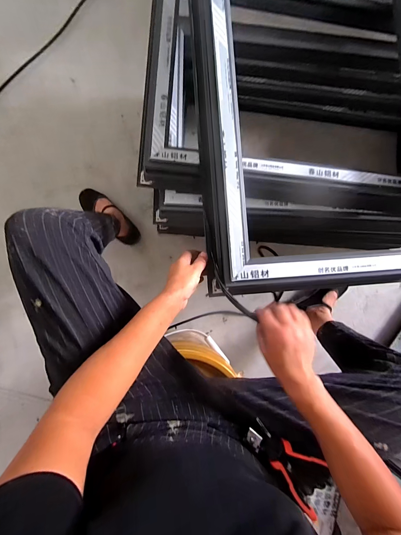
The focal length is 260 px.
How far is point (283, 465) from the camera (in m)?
0.399
